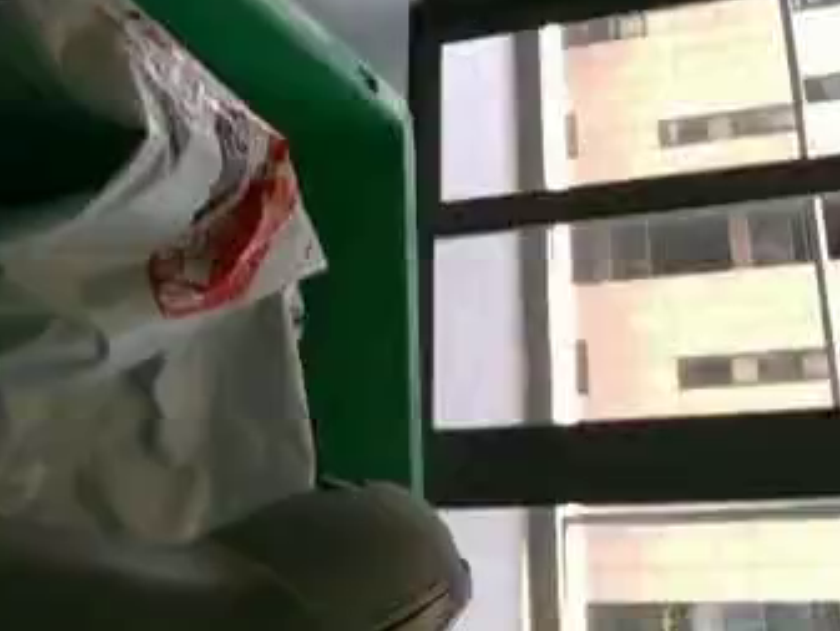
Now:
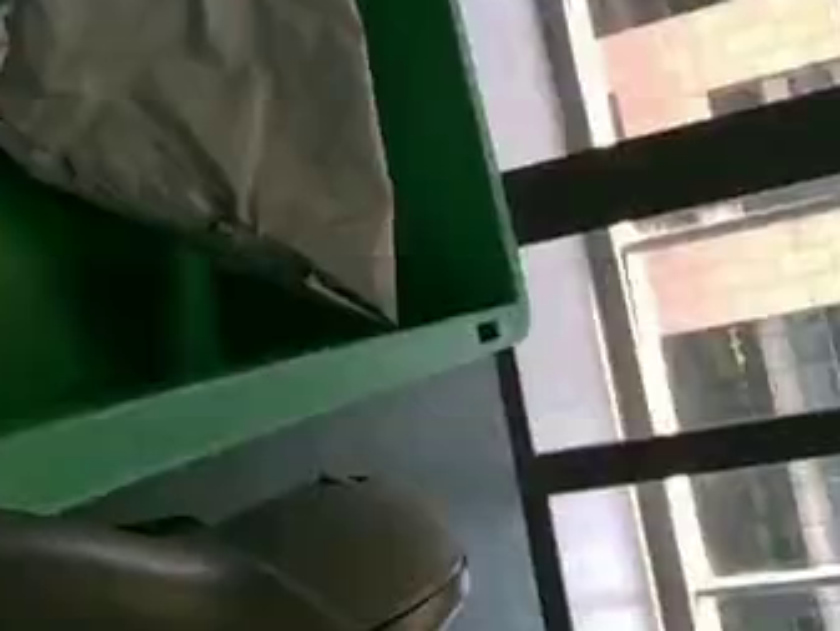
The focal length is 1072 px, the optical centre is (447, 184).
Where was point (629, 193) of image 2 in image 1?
[586, 449]
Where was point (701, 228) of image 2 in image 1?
[647, 511]
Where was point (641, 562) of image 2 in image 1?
out of view
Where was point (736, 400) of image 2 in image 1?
out of view
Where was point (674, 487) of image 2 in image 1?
out of view
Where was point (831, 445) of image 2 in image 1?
out of view
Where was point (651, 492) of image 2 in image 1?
out of view
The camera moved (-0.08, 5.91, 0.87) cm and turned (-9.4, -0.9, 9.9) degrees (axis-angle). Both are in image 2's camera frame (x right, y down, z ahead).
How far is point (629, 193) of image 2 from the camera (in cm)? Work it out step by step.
In image 1: (586, 449)
Lens distortion: small
With the camera's turn undone = (586, 449) rotated by (9.4, 0.9, -9.9) degrees = (627, 241)
Disparity in y = 241 - 193 = 48 px
Pixels from centre = 241 - 184 = 57 px
Depth = (focal length * move down - pixels from centre * move ahead) / disparity = (1072 * 5.91 - 57 * 0.87) / 48 = (6335.52 - 49.59) / 48 = 6285.93 / 48 = 131.0 cm
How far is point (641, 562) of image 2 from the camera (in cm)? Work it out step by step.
In image 1: out of view, so can't triangulate
Estimated depth ≈ 125.0 cm
